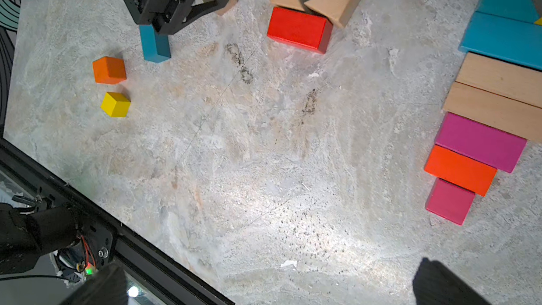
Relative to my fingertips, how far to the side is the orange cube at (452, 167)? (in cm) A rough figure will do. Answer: Right 16 cm
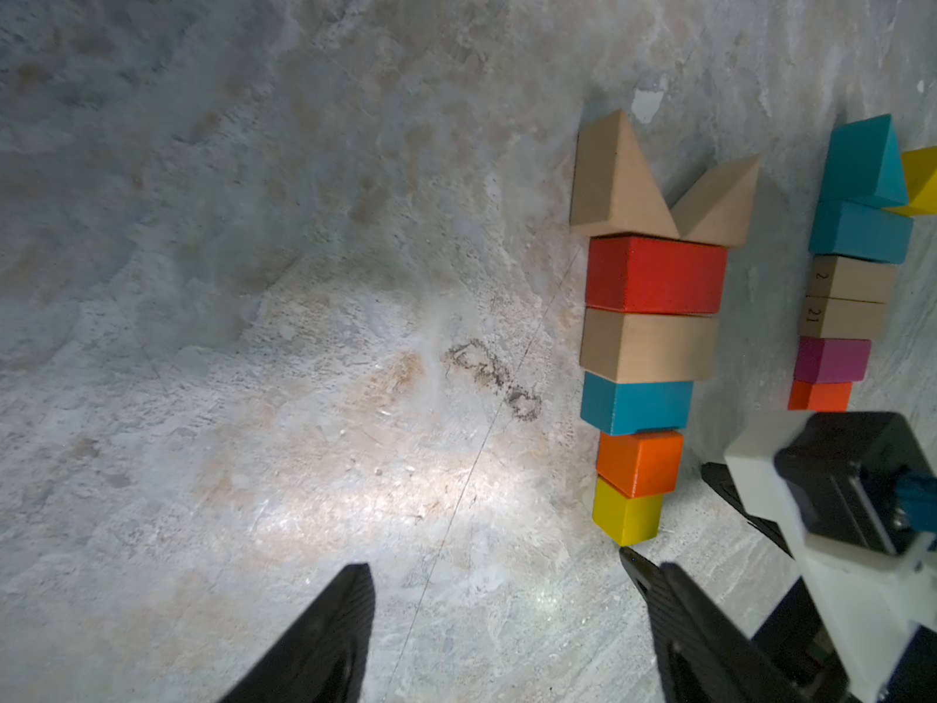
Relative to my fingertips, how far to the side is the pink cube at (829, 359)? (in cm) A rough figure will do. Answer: Right 22 cm
